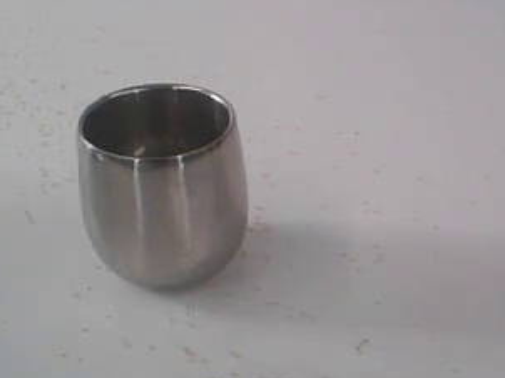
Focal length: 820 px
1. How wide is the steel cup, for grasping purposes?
73 mm
